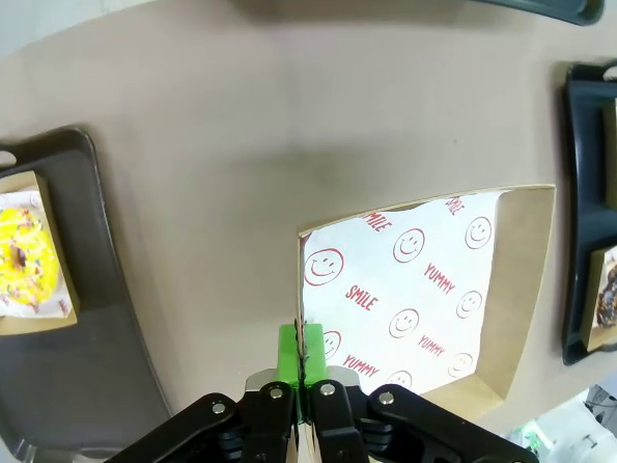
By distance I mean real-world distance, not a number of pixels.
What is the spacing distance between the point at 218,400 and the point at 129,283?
0.916 feet

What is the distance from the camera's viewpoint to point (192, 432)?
0.08 metres

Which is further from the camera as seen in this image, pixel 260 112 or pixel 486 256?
pixel 260 112

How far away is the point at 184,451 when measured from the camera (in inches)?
3.04

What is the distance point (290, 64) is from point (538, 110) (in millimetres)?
275

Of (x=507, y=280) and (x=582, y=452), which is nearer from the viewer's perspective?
(x=507, y=280)

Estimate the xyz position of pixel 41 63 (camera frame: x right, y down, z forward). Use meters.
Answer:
(-0.260, -0.164, 0.275)

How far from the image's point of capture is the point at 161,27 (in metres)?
0.29

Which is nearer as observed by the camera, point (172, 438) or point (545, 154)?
point (172, 438)

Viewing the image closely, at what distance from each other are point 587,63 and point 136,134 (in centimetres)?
49.1

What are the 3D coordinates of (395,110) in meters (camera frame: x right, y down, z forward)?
(0.081, -0.112, 0.330)

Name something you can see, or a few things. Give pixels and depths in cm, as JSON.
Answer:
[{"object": "held box", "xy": [439, 289], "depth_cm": 18.5}]

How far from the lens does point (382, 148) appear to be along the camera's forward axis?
13.23 inches

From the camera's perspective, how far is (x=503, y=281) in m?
0.19

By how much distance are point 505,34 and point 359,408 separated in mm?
401

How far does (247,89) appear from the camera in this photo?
0.31 meters

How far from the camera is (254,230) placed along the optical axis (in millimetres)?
336

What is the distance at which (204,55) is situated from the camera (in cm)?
29.8
